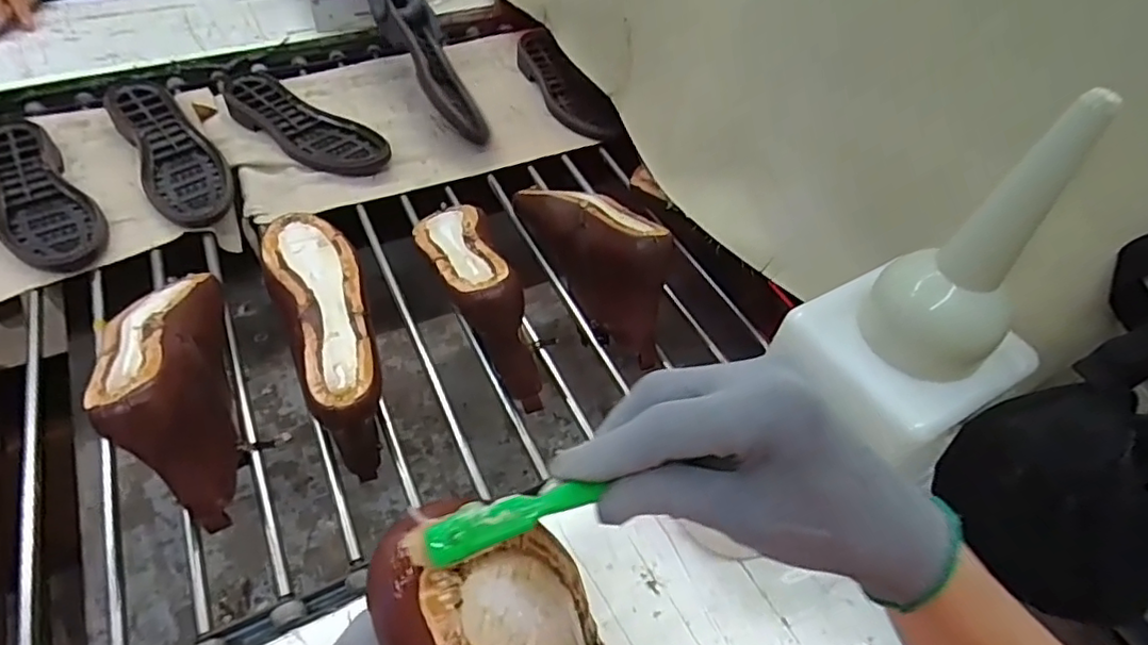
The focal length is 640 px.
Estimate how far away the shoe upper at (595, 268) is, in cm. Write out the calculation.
Endpoints: (529, 188), (652, 367)
Actual size ≈ 23.8 cm
Size in the image = √((652 - 529)² + (367 - 188)²) = 217 px
Depth = focal length · actual size / size in the image = 640 · 23.8 / 217 = 70.2 cm
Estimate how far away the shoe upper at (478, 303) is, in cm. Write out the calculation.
Endpoints: (424, 217), (542, 409)
Actual size ≈ 22.8 cm
Size in the image = √((542 - 424)² + (409 - 217)²) = 225 px
Depth = focal length · actual size / size in the image = 640 · 22.8 / 225 = 64.9 cm
